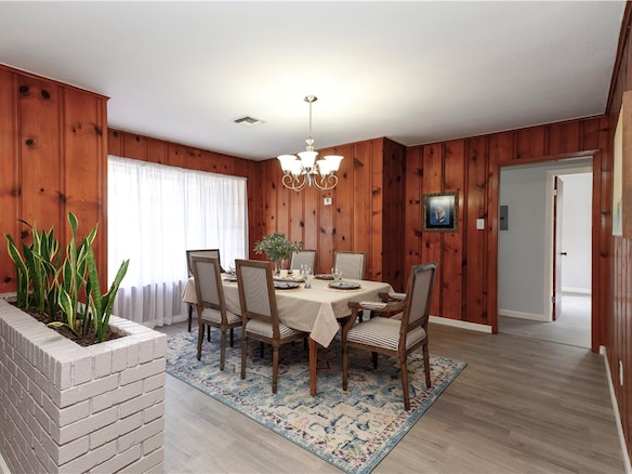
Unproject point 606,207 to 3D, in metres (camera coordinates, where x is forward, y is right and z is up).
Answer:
(3.21, 2.71, 0.28)

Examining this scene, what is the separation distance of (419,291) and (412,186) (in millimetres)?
2680

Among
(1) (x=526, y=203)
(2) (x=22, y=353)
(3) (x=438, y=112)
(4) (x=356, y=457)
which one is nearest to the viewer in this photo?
(2) (x=22, y=353)

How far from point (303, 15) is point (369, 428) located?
2.46 meters

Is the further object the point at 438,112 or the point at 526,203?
the point at 526,203

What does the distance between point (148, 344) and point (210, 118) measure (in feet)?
8.76

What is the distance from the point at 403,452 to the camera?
1.95 metres

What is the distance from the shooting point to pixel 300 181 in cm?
529

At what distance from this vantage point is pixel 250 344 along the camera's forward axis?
12.2 feet

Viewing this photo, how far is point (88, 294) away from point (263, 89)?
203cm

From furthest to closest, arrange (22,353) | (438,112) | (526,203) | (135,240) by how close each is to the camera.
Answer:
(526,203) → (135,240) → (438,112) → (22,353)

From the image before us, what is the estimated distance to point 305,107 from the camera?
10.7ft

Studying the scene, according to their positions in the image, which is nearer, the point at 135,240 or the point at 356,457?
the point at 356,457

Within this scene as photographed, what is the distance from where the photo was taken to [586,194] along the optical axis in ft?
22.9

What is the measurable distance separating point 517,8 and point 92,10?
2.25 metres

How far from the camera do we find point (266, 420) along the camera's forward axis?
2237 mm

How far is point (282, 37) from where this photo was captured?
6.72 ft

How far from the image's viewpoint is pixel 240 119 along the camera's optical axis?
11.7ft

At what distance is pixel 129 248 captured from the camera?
4.13 meters

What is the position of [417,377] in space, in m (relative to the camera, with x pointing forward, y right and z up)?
(2.88, 0.85, -1.18)

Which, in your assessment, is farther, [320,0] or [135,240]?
[135,240]

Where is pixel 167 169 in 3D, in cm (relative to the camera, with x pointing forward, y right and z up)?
(448, -197, 89)

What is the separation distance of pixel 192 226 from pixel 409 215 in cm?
308
